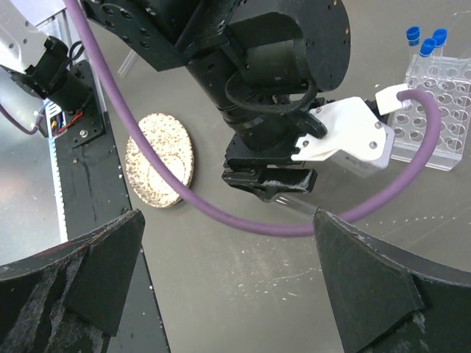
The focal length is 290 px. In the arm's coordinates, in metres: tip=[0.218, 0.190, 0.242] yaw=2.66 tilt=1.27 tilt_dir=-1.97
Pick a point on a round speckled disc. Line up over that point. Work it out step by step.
Round speckled disc: at (169, 139)
Where the gripper would land: (277, 263)
Error right in the picture ≈ -0.160 m
Error up in the picture ≈ 0.194 m
Picture right, in the arm's axes = (cos(yaw), sin(yaw)) = (cos(2.66), sin(2.66)) = (-0.886, 0.463)
Picture up, in the arm's axes = (-sin(yaw), cos(yaw)) = (-0.463, -0.886)
Move = error right × picture right + error up × picture up = -0.160 × (-0.886, 0.463) + 0.194 × (-0.463, -0.886) = (0.052, -0.246) m
Goal = tip + move = (0.218, 0.190) + (0.052, -0.246) = (0.270, -0.056) m
Length of the move = √(0.052² + (-0.246)²) = 0.251 m
Lined up to begin with (within 0.02 m)? 0.251 ≥ 0.02, so no
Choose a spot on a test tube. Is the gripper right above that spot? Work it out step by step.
Test tube: at (413, 33)
Where the gripper would land: (277, 263)
Error right in the picture ≈ 0.159 m
Error up in the picture ≈ 0.203 m
Picture right, in the arm's axes = (cos(yaw), sin(yaw)) = (cos(2.66), sin(2.66)) = (-0.886, 0.463)
Picture up, in the arm's axes = (-sin(yaw), cos(yaw)) = (-0.463, -0.886)
Move = error right × picture right + error up × picture up = 0.159 × (-0.886, 0.463) + 0.203 × (-0.463, -0.886) = (-0.235, -0.106) m
Goal = tip + move = (0.218, 0.190) + (-0.235, -0.106) = (-0.017, 0.084) m
Length of the move = √((-0.235)² + (-0.106)²) = 0.258 m
Lined up (within 0.02 m)? 0.258 ≥ 0.02, so no
